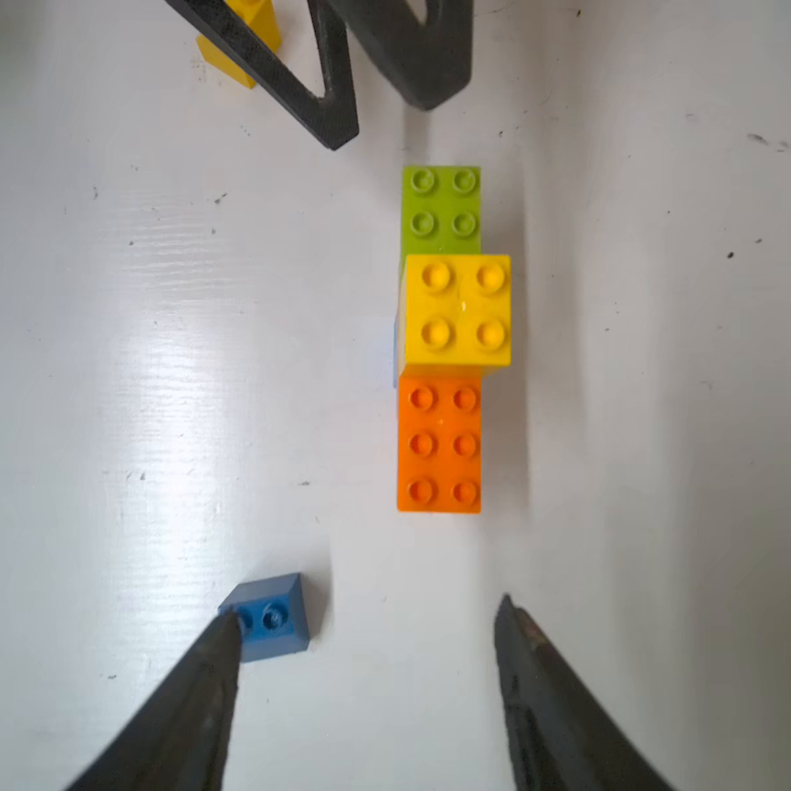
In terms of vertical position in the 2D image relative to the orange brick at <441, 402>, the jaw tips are further down.
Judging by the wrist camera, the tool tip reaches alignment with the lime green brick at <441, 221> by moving up.
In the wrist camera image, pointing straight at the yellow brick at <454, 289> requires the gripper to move up.
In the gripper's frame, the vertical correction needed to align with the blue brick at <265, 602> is 7.8 cm down.
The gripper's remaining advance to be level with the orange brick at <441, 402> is 8.7 cm.
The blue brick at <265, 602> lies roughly 11.5 cm from the fingertips.
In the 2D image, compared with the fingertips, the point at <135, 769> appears lower.
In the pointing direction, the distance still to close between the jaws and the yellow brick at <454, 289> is 7.1 cm.
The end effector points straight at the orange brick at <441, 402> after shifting 3.1 cm to the right and 0.8 cm up.
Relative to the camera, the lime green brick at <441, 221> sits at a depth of 17.9 cm.
